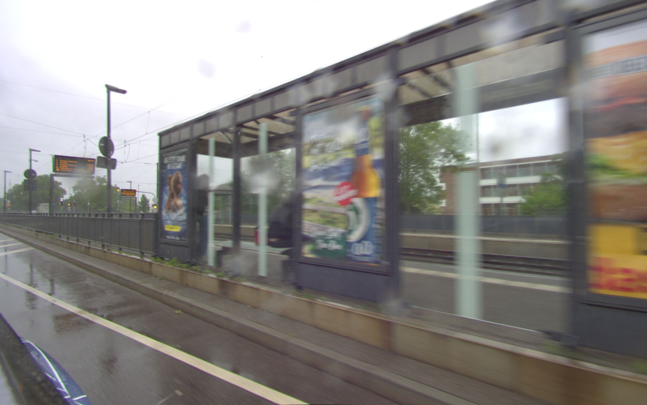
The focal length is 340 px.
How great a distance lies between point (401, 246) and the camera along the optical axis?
13104mm

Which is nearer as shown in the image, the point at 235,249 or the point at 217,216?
the point at 217,216

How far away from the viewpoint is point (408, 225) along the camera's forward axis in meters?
16.1

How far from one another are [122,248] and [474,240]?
8405mm

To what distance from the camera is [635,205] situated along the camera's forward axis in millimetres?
10454

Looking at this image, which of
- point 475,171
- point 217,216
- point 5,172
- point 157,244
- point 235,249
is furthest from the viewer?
point 5,172

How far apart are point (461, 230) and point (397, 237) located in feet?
35.0

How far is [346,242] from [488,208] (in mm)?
12497

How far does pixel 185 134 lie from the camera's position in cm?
618

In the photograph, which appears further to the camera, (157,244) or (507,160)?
(157,244)

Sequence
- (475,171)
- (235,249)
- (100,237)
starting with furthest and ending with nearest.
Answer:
1. (100,237)
2. (235,249)
3. (475,171)

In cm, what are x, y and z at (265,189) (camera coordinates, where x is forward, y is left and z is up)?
(466, 73, 16)

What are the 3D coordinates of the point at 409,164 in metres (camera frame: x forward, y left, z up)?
(28.83, -7.85, 3.03)

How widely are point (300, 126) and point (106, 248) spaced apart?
804 centimetres

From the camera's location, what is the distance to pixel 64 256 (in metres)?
10.1

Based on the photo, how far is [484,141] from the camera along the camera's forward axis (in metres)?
2.74

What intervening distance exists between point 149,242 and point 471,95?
6.79 m

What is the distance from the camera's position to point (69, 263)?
31.2 feet

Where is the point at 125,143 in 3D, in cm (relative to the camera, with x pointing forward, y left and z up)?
(2985, 1717, 494)

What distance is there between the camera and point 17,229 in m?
21.3

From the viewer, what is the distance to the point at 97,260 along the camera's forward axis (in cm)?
891

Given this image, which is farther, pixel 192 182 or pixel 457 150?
pixel 192 182

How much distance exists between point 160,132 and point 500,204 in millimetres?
6418
